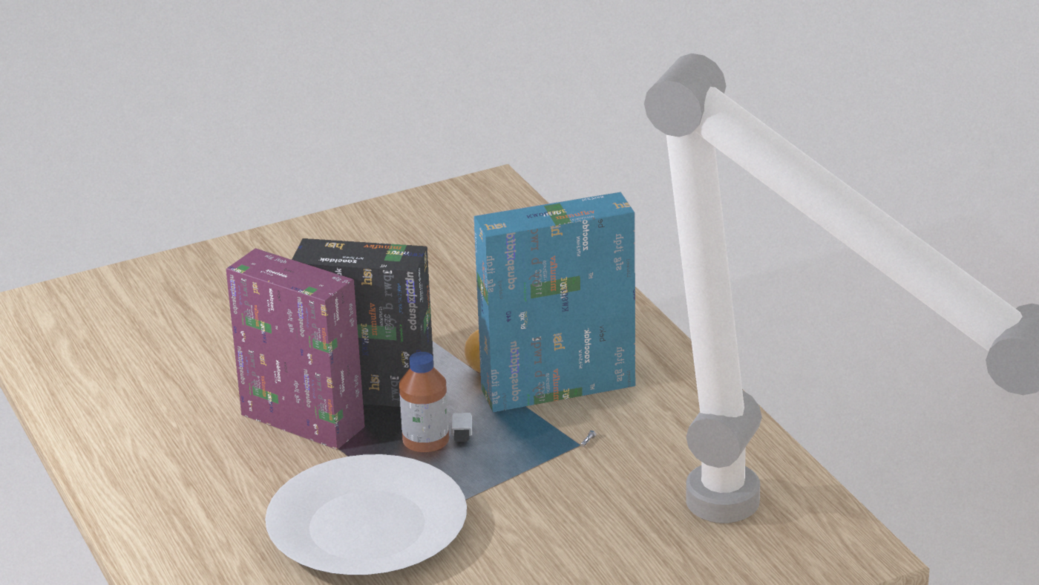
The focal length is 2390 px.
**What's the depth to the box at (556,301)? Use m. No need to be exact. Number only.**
3.1

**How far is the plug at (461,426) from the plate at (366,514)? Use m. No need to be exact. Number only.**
0.2

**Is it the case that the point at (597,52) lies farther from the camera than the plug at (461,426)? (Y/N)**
Y.

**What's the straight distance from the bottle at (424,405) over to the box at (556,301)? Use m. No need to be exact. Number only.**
0.2

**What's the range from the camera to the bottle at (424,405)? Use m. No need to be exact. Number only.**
3.0

